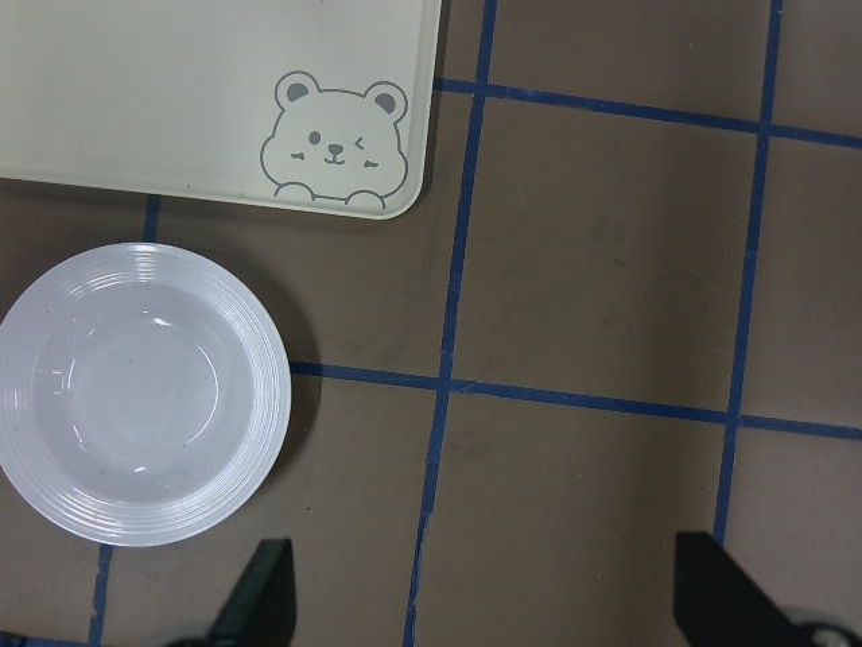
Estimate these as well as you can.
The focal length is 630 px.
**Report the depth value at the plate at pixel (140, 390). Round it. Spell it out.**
nineteen inches

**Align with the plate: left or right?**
left

